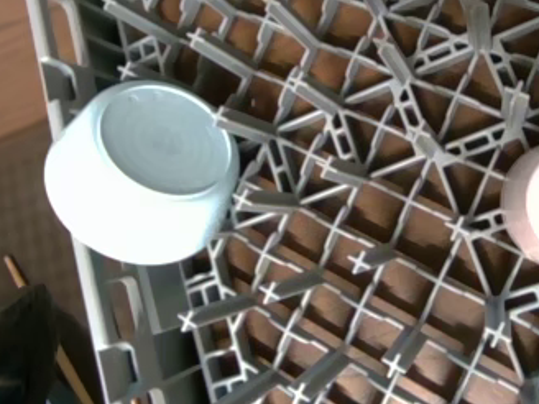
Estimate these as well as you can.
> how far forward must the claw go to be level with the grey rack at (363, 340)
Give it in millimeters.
Approximately 194 mm.
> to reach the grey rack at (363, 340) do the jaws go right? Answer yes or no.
Yes.
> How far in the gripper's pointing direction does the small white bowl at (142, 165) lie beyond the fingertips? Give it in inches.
I'd say 7.4 in.
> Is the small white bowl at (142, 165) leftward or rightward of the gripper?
Left, as far as I can tell.
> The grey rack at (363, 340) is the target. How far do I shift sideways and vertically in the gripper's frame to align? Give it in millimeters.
The sideways and vertical offset from the gripper's axis to the grey rack at (363, 340) is 20 mm to the right and 203 mm down.
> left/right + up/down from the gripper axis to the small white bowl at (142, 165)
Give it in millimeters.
You'd move 107 mm to the left and 69 mm down.
